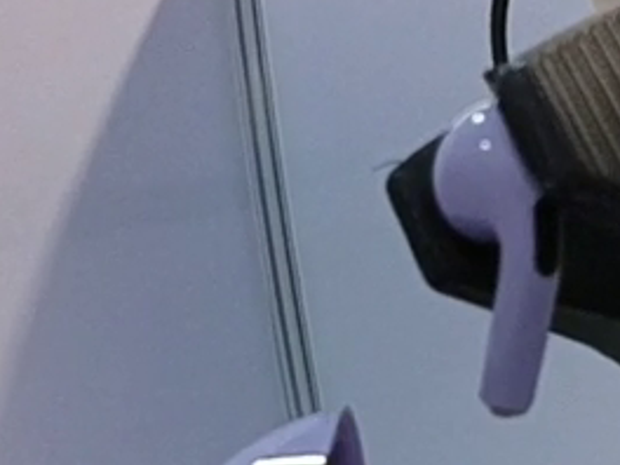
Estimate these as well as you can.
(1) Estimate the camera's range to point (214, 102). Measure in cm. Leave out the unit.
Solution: 94.6
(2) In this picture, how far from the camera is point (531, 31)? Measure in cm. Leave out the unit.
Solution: 81.0
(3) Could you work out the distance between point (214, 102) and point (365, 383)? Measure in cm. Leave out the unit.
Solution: 38.7
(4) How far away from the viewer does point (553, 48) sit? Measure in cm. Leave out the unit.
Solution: 7.7
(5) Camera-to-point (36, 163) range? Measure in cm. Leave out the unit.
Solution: 71.6
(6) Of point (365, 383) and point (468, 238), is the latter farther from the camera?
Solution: no
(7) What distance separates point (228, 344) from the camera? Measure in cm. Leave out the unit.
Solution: 91.4
